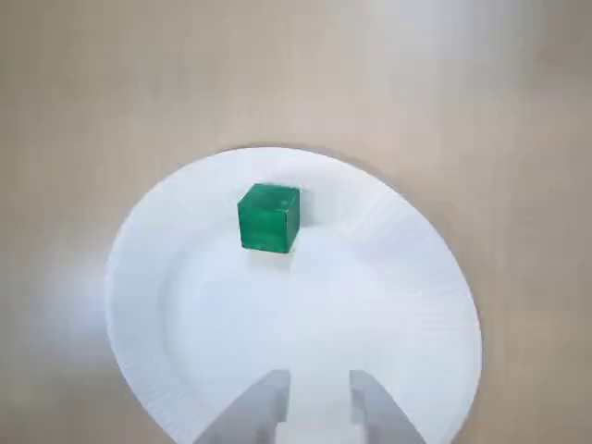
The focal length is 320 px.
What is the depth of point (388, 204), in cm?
13.6
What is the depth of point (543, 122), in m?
0.124
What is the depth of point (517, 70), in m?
0.121
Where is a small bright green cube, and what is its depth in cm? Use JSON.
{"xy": [268, 216], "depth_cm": 12.7}
